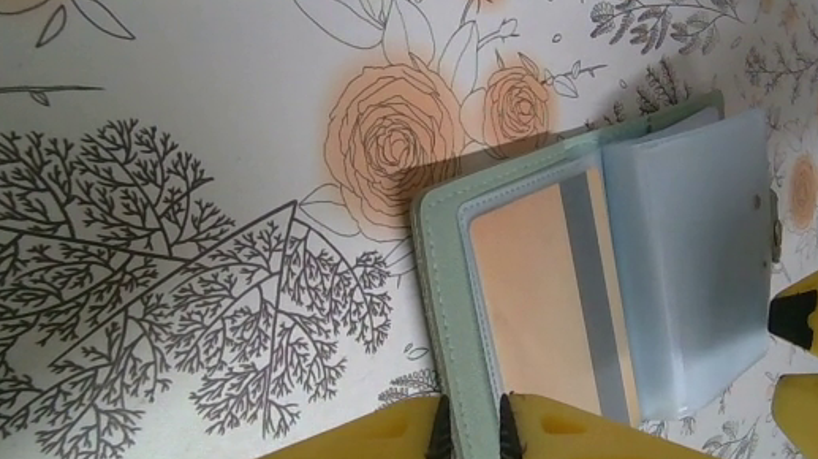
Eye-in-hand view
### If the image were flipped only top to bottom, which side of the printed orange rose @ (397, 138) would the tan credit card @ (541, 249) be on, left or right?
right

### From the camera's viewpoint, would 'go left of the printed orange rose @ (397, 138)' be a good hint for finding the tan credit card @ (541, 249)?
no

